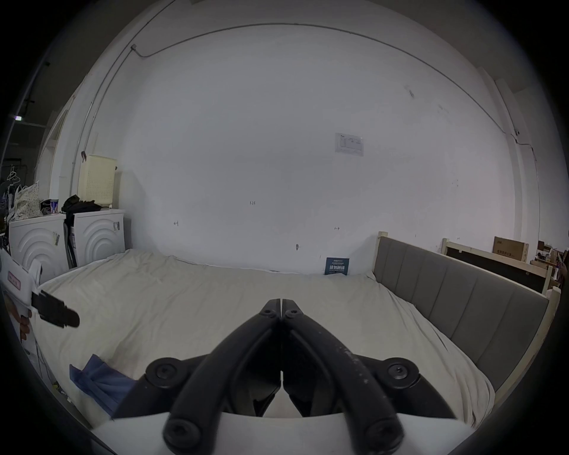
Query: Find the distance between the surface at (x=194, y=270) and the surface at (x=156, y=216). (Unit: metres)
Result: 0.689
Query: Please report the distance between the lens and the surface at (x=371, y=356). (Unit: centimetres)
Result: 37.9
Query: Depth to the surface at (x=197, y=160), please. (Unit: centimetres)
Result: 113.2
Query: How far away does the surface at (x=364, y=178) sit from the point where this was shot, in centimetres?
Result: 112.4
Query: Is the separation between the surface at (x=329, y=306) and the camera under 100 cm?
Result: Yes.
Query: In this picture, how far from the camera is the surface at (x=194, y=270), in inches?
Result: 37.8
